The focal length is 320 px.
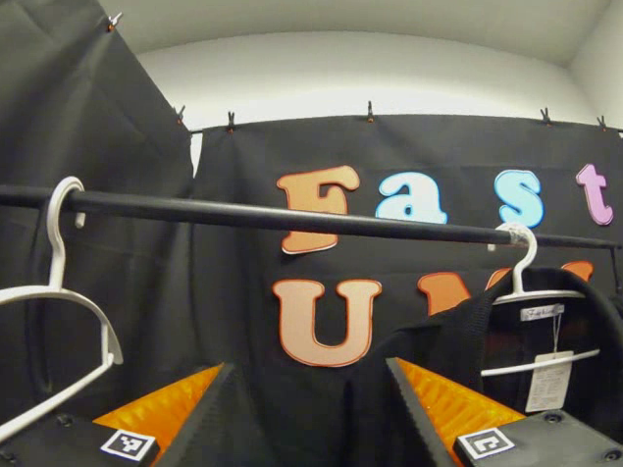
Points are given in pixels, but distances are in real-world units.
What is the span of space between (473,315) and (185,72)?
7.958ft

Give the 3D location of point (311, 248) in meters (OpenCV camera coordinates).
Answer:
(0.000, 0.054, 0.974)

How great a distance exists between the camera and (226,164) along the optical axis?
3.768ft

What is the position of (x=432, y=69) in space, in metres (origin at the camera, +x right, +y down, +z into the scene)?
(0.791, -1.205, 1.674)

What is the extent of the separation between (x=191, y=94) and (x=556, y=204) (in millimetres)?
2132

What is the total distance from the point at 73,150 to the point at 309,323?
817 mm

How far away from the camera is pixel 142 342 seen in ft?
2.29

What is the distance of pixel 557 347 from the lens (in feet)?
0.86

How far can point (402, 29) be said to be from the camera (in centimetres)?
195.7

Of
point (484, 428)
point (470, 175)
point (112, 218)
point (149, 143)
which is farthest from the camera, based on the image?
point (470, 175)

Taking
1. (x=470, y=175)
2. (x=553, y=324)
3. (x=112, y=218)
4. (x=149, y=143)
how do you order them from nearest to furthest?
(x=553, y=324) < (x=112, y=218) < (x=149, y=143) < (x=470, y=175)

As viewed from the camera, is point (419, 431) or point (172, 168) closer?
point (419, 431)

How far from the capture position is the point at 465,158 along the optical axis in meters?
0.99

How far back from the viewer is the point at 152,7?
5.047 ft

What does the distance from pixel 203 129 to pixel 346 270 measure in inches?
35.56

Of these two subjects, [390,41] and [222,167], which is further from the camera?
[390,41]

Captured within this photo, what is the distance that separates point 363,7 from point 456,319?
2.52 meters

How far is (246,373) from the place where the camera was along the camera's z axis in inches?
36.88

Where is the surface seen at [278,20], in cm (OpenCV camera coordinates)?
(-26.0, -189.8, 192.2)

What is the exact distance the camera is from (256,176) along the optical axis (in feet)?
3.66

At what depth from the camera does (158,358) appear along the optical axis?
74.7 centimetres

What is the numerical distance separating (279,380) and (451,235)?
86.8 centimetres

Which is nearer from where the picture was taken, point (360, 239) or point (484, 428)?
point (484, 428)
